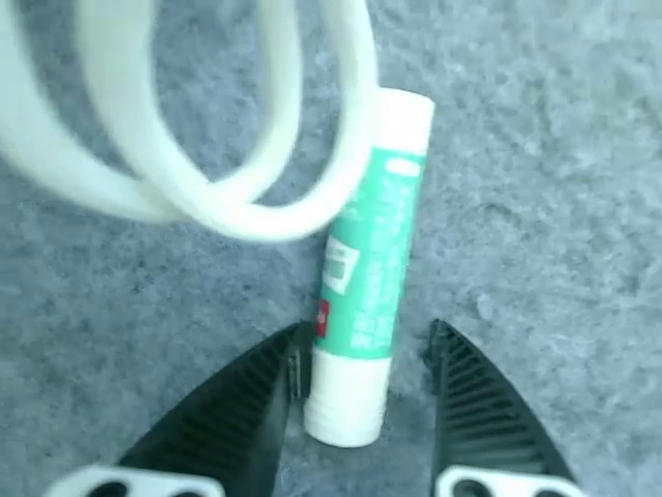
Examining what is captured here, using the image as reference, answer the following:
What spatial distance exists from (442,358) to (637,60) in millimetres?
87

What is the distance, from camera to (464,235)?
0.394 ft

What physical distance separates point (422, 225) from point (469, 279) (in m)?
0.018

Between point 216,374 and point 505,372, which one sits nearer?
point 216,374

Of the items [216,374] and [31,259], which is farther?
[31,259]

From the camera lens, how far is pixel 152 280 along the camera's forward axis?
0.127m

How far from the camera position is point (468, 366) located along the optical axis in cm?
10.5

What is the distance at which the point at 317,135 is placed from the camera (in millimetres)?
121

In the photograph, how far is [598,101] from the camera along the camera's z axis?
0.115m

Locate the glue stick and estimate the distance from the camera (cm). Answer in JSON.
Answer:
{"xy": [368, 280], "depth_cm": 10.9}

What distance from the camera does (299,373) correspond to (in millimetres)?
110

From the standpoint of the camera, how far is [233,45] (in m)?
0.120

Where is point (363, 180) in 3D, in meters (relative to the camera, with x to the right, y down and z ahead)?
(0.005, -0.016, 0.108)

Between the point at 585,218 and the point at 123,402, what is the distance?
133mm

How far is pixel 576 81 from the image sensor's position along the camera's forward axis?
0.378 feet

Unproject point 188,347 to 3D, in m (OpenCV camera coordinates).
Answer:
(-0.042, 0.027, 0.128)

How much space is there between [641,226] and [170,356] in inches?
5.02
